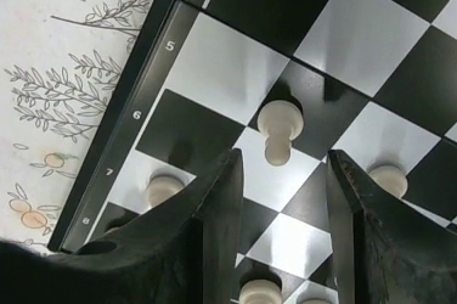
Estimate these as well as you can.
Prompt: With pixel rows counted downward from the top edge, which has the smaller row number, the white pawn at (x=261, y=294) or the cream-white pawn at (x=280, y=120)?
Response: The cream-white pawn.

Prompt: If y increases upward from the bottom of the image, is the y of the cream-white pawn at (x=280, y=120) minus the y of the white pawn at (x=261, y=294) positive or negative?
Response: Positive.

